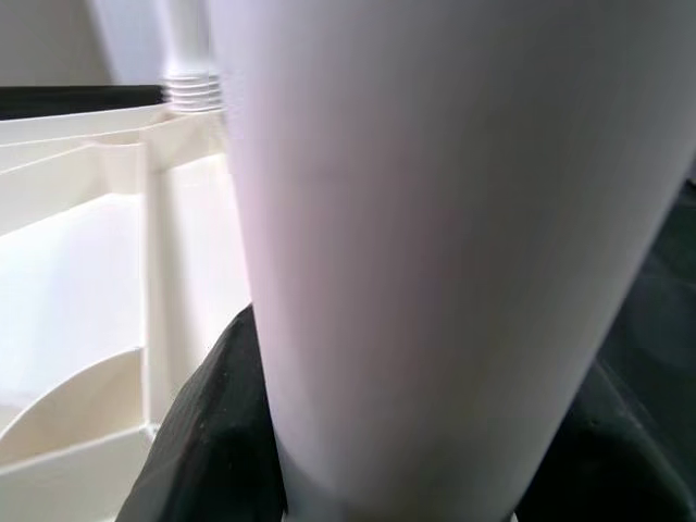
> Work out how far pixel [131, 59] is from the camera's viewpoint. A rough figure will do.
46 centimetres
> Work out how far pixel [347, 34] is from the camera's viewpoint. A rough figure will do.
4 centimetres
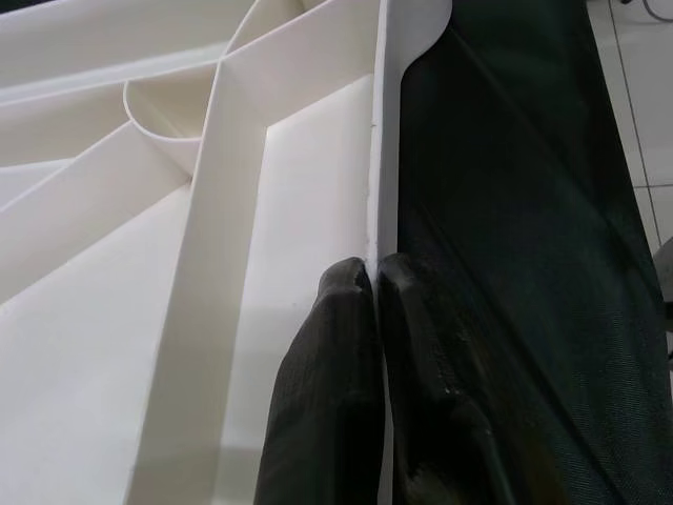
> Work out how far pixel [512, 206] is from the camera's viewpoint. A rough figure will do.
14 centimetres
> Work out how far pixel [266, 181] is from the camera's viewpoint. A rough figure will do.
18 centimetres
